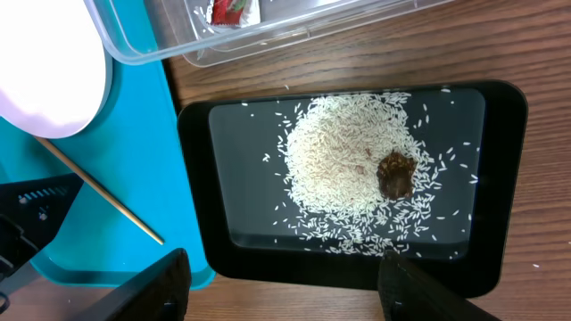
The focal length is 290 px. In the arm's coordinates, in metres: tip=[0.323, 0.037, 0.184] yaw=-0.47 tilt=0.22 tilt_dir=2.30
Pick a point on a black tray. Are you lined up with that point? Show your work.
Black tray: pixel (228, 136)
Going straight down, the gripper lands at: (325, 129)
Gap right in the image: about -0.097 m
Gap up in the image: about -0.013 m
Image right, in the arm's axes = (cos(yaw), sin(yaw)) = (cos(-0.47), sin(-0.47)) = (0.892, -0.453)
Image up, in the arm's axes = (-sin(yaw), cos(yaw)) = (0.453, 0.892)
Move = gap right * image right + gap up * image up = -0.097 * (0.892, -0.453) + (-0.013) * (0.453, 0.892) = (-0.092, 0.032) m
Target = tip + move = (0.323, 0.037) + (-0.092, 0.032) = (0.231, 0.069) m
Length of the move = sqrt((-0.092)^2 + 0.032^2) = 0.097 m
Lined up (within 0.02 m)? 0.097 >= 0.02, so no
